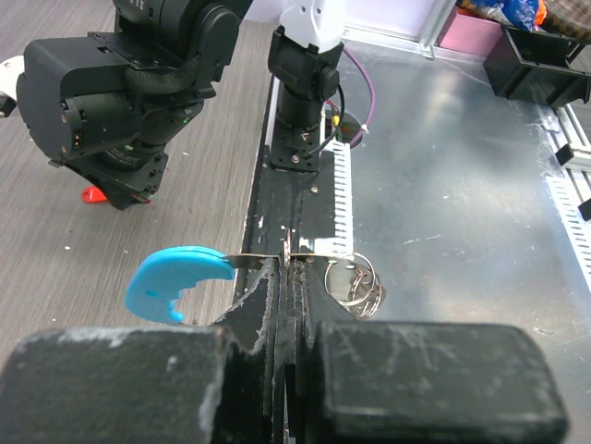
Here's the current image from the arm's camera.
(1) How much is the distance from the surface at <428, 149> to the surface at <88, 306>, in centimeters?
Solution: 51.5 cm
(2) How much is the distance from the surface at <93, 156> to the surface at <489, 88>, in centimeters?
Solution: 70.3 cm
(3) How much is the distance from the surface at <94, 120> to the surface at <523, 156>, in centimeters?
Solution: 64.1 cm
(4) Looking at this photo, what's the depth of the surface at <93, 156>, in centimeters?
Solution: 31.5 cm
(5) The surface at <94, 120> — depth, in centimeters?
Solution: 22.7 cm
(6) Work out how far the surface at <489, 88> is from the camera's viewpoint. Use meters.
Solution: 0.698 m
